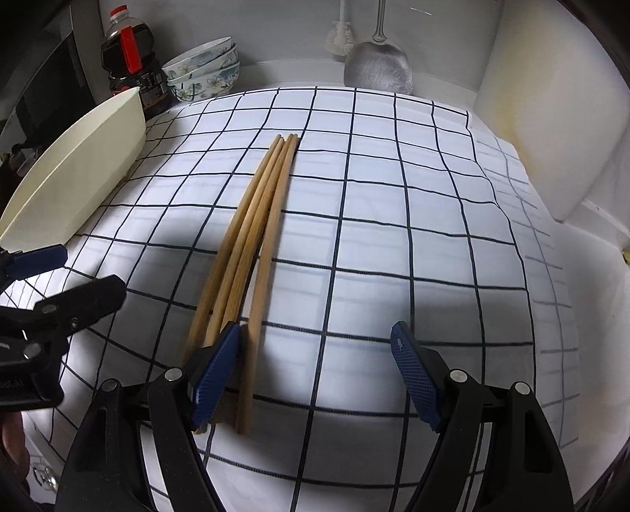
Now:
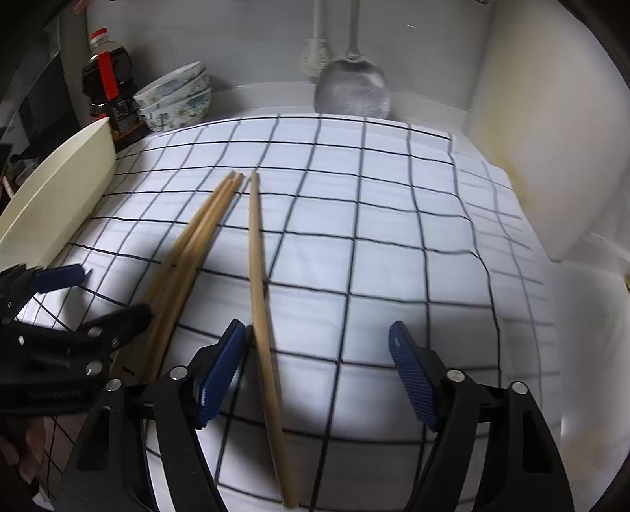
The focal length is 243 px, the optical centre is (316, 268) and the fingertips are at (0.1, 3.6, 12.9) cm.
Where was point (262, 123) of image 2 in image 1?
[300, 93]
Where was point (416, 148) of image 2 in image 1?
[440, 121]
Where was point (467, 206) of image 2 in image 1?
[485, 171]
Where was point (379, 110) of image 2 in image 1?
[402, 88]
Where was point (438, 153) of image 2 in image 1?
[457, 126]
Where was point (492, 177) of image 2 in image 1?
[503, 149]
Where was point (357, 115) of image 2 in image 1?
[387, 91]
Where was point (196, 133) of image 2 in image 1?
[234, 100]
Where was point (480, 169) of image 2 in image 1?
[493, 142]
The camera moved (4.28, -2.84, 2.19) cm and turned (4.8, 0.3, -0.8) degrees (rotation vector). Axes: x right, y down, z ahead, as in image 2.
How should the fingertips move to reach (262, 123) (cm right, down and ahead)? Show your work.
Same point in image 1: (300, 93)
Lens distortion: too large to triangulate
Depth ≈ 23.0 cm
Right of the camera ≈ -6.0 cm
Down from the camera ≈ -16.1 cm
From the fingertips = (right, down, depth) - fingertips = (-6.0, -16.1, 23.0) - (0.1, 3.6, 12.9) = (-6.1, -19.7, 10.1) cm
Between the fingers? no
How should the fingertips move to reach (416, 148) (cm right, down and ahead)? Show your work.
Same point in image 1: (440, 121)
Lens distortion: too large to triangulate
Depth ≈ 21.0 cm
Right of the camera ≈ 10.2 cm
Down from the camera ≈ -12.2 cm
From the fingertips = (right, down, depth) - fingertips = (10.2, -12.2, 21.0) - (0.1, 3.6, 12.9) = (10.1, -15.8, 8.1) cm
Between the fingers? no
